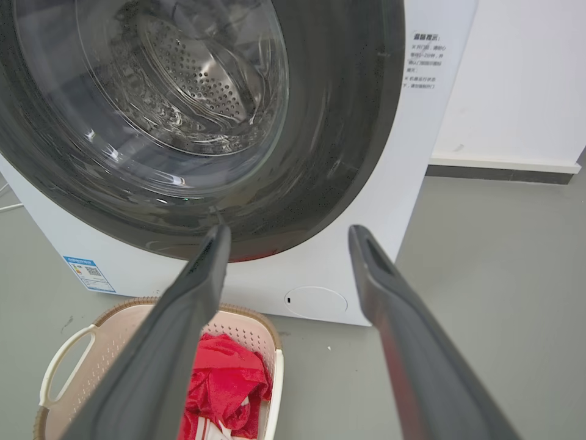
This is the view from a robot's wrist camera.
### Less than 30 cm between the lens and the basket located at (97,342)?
no

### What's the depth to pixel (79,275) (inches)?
24.2 in

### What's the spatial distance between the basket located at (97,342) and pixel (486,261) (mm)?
819 mm

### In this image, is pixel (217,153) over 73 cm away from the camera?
no

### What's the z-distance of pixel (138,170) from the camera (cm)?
41.0 cm

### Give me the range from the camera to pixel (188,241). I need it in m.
0.428 m

